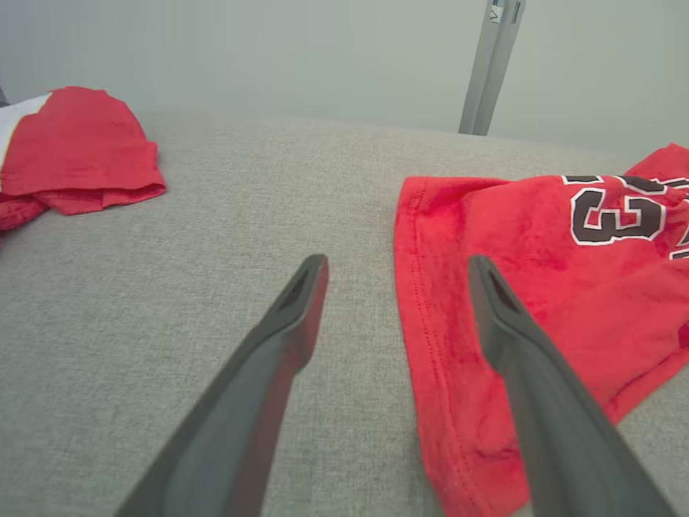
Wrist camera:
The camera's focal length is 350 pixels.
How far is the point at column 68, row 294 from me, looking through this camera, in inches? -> 8.7 inches
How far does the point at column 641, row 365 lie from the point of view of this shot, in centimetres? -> 16.6 centimetres
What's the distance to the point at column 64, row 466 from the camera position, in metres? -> 0.160 metres
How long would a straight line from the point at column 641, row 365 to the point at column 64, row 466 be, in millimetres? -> 280 millimetres
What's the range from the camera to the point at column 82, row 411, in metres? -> 0.174 metres
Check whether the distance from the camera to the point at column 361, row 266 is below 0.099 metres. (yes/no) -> no
